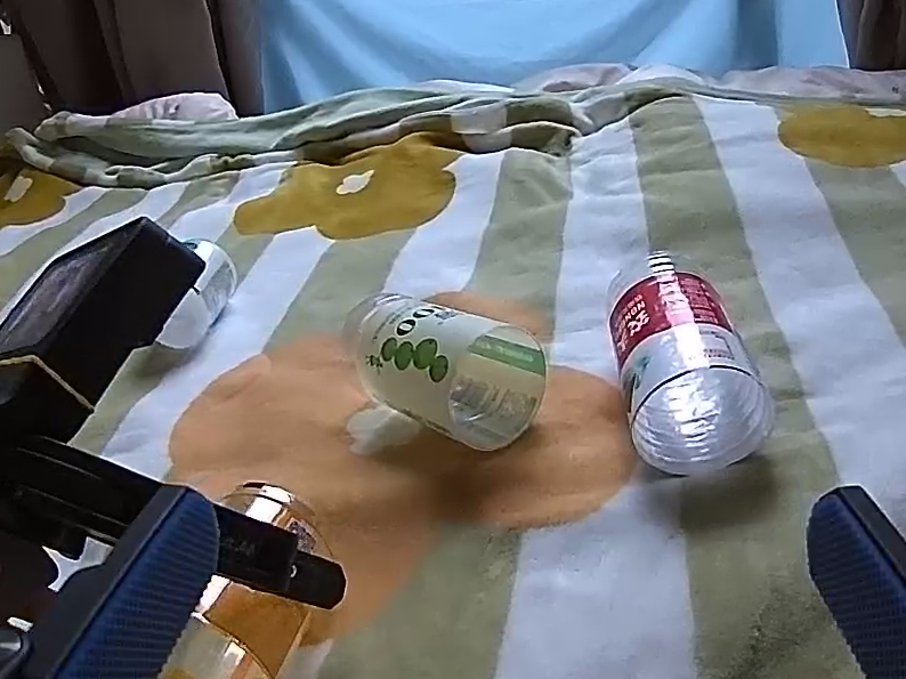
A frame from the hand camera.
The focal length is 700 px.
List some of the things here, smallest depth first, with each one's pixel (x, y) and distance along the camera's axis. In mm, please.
- clear bottle with red label: [696, 401]; 294 mm
- white plastic bottle: [479, 381]; 327 mm

